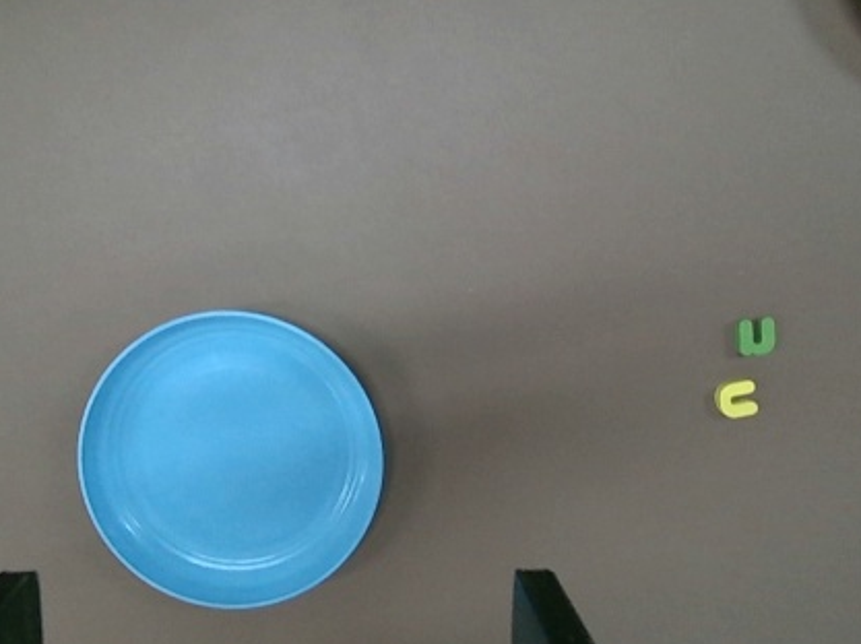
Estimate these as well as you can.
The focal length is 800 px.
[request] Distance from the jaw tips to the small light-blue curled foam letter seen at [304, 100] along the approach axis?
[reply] I can't see the small light-blue curled foam letter here.
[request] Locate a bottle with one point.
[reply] I can't answer that: there isn't a bottle in the photo.
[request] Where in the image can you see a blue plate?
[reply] [232, 457]
